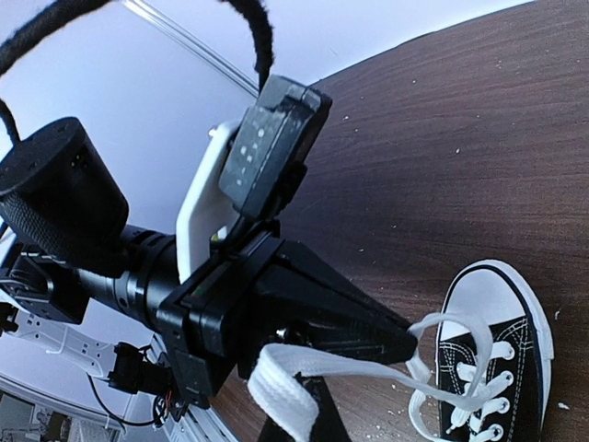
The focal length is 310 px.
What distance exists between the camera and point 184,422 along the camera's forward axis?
432 millimetres

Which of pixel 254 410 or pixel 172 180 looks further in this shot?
pixel 172 180

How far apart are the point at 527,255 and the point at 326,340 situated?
0.193 metres

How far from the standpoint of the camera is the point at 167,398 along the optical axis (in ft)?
1.599

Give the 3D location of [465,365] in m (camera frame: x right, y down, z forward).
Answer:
(0.109, 0.096, 0.170)

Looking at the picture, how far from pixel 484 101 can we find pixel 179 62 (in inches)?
29.44

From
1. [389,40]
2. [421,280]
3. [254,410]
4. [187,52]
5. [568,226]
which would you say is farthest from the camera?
[187,52]

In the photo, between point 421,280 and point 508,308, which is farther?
point 421,280

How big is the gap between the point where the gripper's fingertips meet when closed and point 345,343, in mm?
46

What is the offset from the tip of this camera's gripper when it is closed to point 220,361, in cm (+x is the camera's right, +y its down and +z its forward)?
(-3.6, 0.7, 3.0)

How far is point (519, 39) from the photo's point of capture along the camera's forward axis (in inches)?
11.75

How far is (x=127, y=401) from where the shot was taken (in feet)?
2.054

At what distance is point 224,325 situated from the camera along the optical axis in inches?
4.09

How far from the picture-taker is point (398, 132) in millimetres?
405

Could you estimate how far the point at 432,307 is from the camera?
25.7cm

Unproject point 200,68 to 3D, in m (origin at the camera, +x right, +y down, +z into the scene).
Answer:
(-0.275, -0.418, 0.771)

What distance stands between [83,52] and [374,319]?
33.73 inches

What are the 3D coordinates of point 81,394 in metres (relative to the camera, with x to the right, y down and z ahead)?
(-0.545, 0.439, 0.563)

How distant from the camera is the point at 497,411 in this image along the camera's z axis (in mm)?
134

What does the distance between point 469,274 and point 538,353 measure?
0.247ft

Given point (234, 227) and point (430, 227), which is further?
point (430, 227)

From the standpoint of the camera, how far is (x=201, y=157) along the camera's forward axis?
0.783 meters

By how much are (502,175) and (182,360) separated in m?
0.303

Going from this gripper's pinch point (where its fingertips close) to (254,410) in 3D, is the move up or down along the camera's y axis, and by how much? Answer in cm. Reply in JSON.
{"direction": "down", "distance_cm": 19.1}

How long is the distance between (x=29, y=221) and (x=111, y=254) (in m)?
0.047

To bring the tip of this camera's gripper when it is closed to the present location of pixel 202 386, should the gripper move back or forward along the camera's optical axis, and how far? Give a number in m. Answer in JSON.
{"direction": "forward", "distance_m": 0.026}

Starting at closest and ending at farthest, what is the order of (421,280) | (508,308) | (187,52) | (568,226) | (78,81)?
(508,308) < (568,226) < (421,280) < (78,81) < (187,52)
